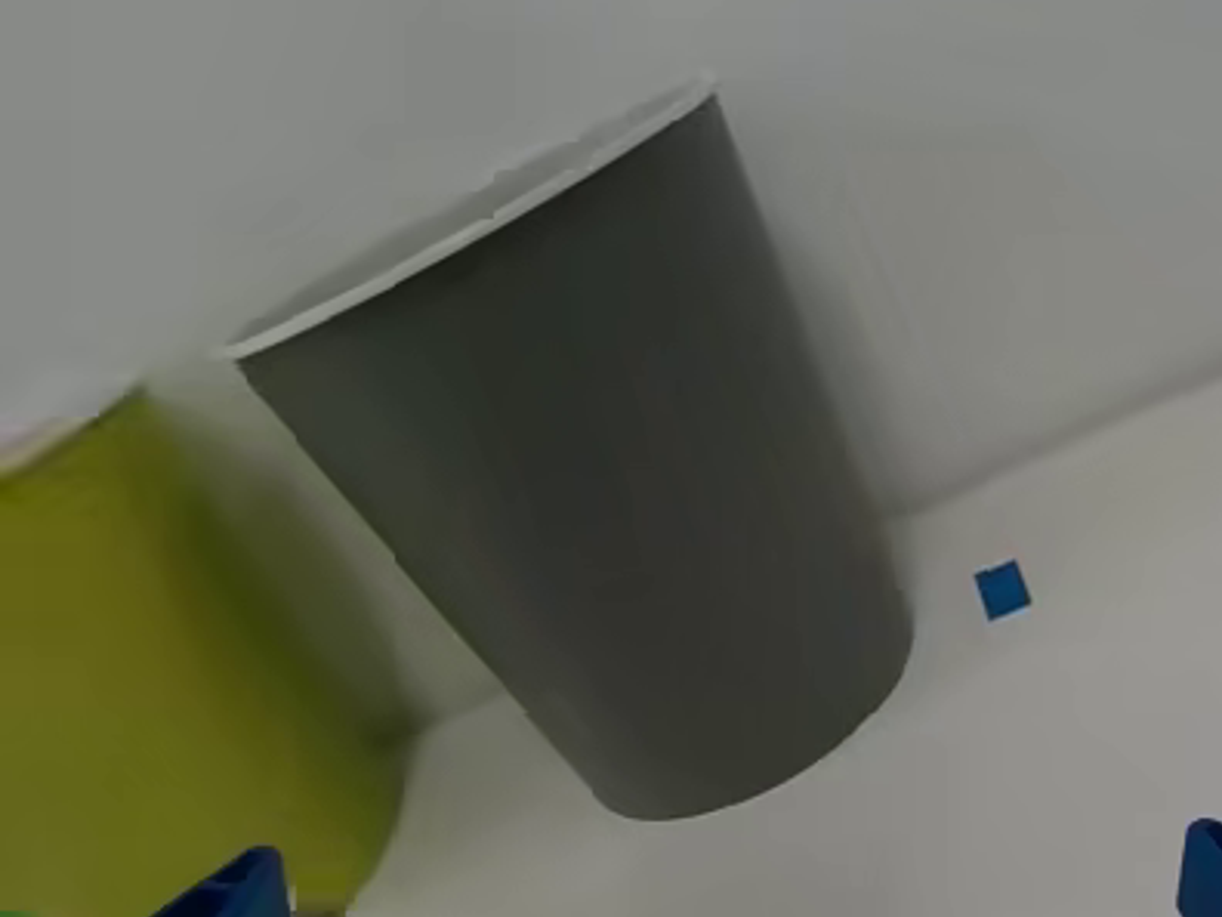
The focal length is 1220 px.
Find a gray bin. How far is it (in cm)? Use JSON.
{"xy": [603, 492], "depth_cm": 39.9}
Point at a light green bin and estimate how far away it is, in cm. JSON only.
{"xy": [140, 686], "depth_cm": 46.2}
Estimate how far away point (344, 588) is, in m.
0.615
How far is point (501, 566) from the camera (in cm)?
41.2
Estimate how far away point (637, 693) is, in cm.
43.6
